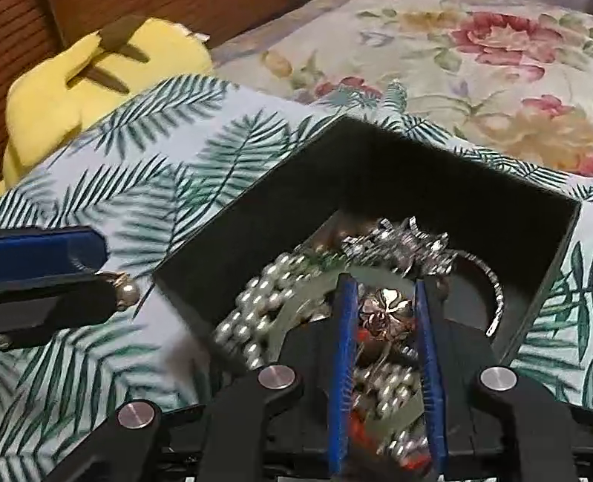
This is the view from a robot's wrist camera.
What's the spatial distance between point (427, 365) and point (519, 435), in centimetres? Approx. 2.6 centimeters.
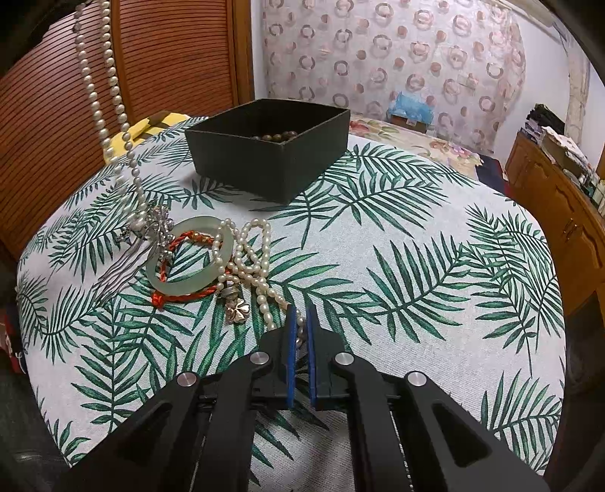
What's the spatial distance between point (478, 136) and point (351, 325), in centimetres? Approx. 216.3 centimeters.
